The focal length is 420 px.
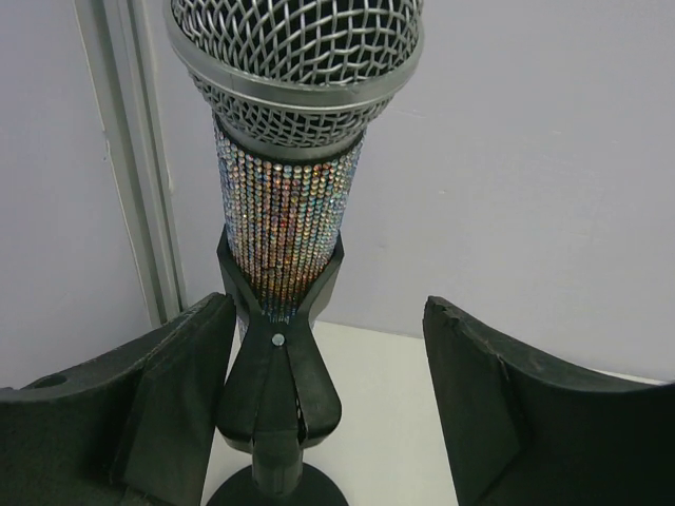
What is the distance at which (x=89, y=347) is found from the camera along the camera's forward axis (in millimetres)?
333

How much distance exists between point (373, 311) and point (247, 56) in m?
0.37

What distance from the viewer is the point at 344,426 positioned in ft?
1.15

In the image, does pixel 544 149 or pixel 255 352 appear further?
pixel 544 149

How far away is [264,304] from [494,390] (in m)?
0.08

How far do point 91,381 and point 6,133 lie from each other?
228mm

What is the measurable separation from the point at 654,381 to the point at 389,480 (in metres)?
0.32

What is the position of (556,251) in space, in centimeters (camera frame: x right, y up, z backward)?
(18.9, 0.3, -35.7)

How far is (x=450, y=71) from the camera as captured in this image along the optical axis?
283 mm

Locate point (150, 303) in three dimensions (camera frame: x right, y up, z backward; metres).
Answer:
(-0.191, -0.049, -0.418)

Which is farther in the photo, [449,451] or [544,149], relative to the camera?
[544,149]

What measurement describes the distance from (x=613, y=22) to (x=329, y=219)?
0.846 feet

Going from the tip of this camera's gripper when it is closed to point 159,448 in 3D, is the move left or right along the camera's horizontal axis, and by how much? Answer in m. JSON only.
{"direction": "left", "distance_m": 0.033}

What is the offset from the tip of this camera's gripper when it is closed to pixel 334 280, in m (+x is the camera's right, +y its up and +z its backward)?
(0.002, 0.009, -0.003)

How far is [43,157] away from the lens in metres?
0.26

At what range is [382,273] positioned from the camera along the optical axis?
39.7cm

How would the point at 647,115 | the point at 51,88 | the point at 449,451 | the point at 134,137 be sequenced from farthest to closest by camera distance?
the point at 134,137, the point at 647,115, the point at 51,88, the point at 449,451

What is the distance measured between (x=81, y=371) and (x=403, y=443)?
0.32m

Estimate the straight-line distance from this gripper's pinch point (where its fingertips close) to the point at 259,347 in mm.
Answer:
30

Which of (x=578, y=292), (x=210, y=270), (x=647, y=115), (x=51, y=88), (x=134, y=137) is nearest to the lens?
(x=51, y=88)

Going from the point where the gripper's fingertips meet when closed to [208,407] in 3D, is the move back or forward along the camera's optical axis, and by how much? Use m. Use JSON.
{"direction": "back", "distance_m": 0.034}

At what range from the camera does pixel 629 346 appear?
411mm

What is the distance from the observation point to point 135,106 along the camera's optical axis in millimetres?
306

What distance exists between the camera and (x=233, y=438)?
12.0 cm

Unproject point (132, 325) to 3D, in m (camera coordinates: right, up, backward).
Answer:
(-0.197, -0.067, -0.394)

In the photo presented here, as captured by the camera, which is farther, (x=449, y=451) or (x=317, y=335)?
(x=317, y=335)

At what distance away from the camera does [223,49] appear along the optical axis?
7.1 cm
